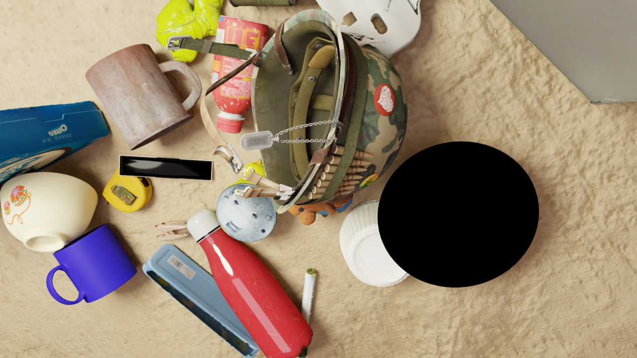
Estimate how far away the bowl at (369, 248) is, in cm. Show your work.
Edge pixels: (357, 206), (390, 286)
True size: about 11.5 cm
Size in pixels = sqrt((390 - 357)^2 + (286 - 206)^2) = 87 px
Focal length: about 460 px
Depth = focal length * true size / size in pixels = 460 * 11.5 / 87 = 60.8 cm
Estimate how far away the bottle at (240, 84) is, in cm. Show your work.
Edge pixels: (246, 20), (222, 131)
True size: about 14.1 cm
Size in pixels = sqrt((246 - 222)^2 + (131 - 20)^2) = 114 px
Depth = focal length * true size / size in pixels = 460 * 14.1 / 114 = 56.9 cm
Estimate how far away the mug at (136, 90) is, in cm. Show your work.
Edge pixels: (122, 49), (173, 130)
True size: about 12.0 cm
Size in pixels = sqrt((173 - 122)^2 + (130 - 49)^2) = 96 px
Depth = focal length * true size / size in pixels = 460 * 12.0 / 96 = 57.5 cm
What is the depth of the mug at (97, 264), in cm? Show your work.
Edge pixels: (49, 292), (123, 248)
True size: about 12.2 cm
Size in pixels = sqrt((123 - 49)^2 + (292 - 248)^2) = 86 px
Depth = focal length * true size / size in pixels = 460 * 12.2 / 86 = 65.3 cm
